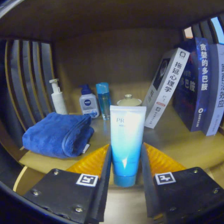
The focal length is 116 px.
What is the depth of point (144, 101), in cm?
43.5
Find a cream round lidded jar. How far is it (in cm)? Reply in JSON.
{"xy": [129, 101], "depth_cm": 36.6}
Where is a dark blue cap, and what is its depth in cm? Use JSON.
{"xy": [85, 90], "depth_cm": 37.2}
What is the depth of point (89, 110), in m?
0.395
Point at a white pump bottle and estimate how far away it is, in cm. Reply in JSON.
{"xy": [57, 98], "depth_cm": 34.1}
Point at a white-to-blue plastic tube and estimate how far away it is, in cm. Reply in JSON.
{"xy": [127, 139], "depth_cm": 12.4}
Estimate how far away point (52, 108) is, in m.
0.361
